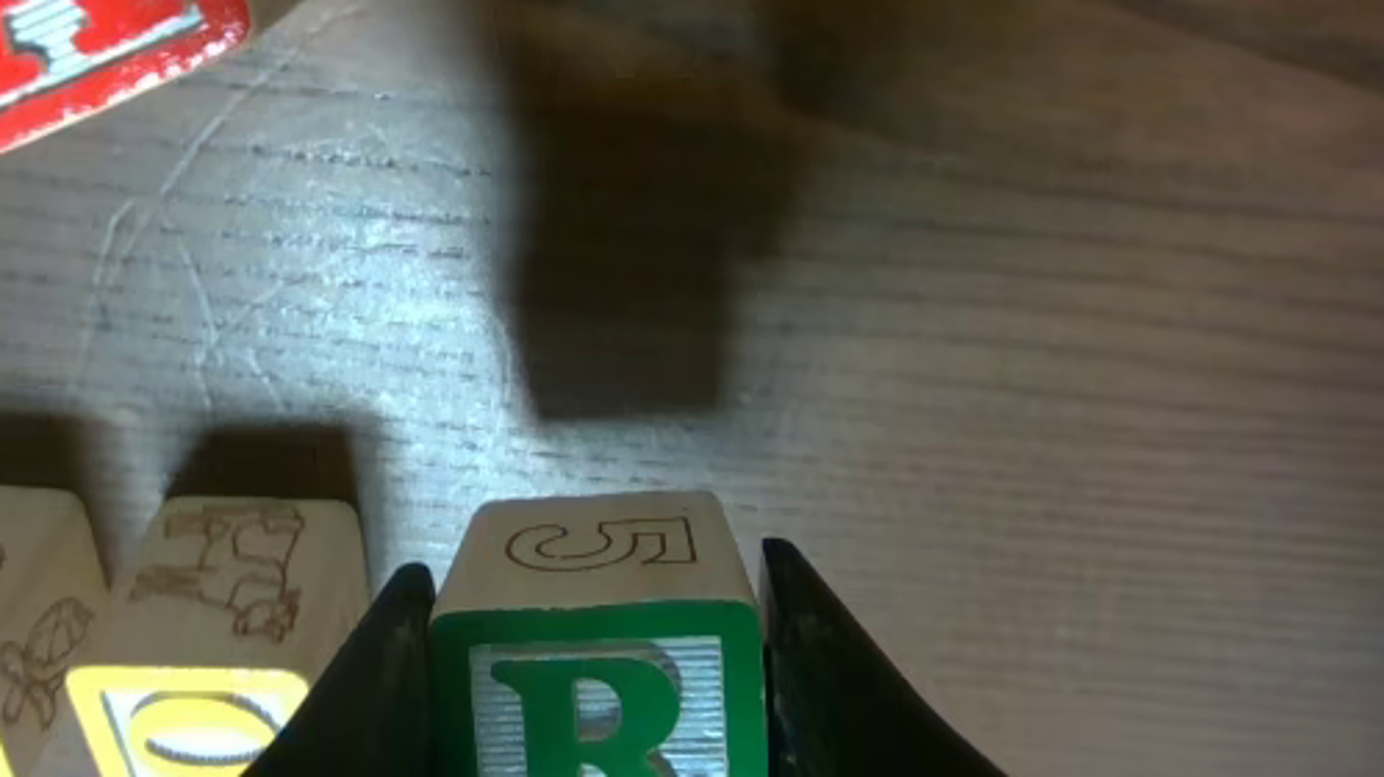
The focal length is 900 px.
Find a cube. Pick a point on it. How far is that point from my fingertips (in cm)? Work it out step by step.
Where the fingertips would meet: pixel (568, 631), depth ≈ 9.5 cm
Cube: pixel (594, 614), depth ≈ 8.1 cm
Forward = object depth − fingertip depth = 8.1 − 9.5 = -1.4 cm
Right of the fingertips ≈ 0.2 cm
Down from the fingertips ≈ -0.7 cm
Straight-line distance = √(forward² + right² + down²) = √((-1.4)² + 0.2² + (-0.7)²) = 1.6 cm
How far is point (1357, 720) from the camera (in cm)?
15.9
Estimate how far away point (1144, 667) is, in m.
0.152
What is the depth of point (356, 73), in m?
0.102
